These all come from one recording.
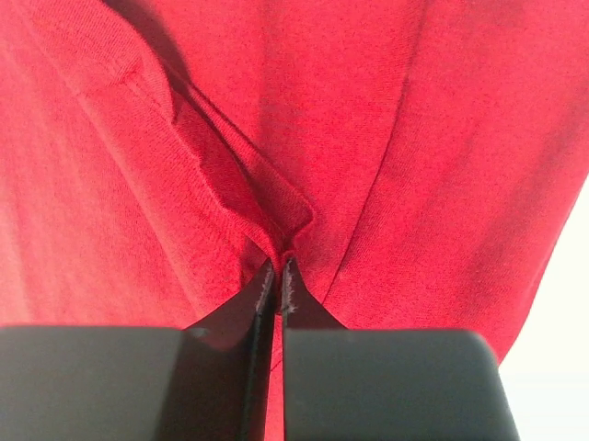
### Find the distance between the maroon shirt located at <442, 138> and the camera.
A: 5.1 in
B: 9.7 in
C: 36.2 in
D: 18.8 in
A

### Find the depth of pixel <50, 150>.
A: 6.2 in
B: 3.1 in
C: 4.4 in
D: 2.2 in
A

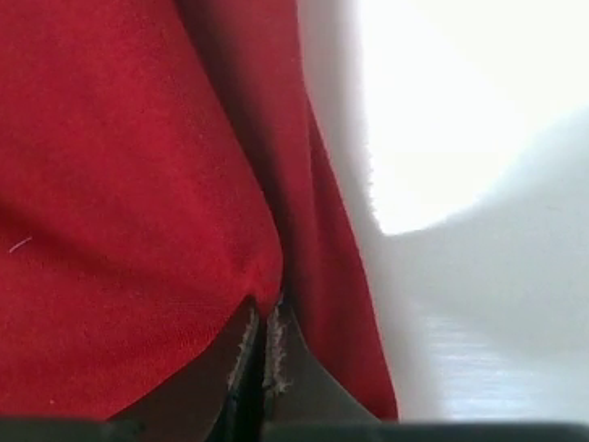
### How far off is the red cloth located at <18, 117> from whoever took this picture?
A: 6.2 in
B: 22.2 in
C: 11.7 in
A

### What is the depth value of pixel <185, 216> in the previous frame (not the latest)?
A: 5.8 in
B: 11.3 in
A

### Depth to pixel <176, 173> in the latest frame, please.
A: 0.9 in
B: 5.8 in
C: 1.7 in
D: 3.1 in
B

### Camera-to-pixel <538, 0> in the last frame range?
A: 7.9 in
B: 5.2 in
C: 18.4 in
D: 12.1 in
B

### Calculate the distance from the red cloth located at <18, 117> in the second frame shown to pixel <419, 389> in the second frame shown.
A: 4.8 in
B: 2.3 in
A

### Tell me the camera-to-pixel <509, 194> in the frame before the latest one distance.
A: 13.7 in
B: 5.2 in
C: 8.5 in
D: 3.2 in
B

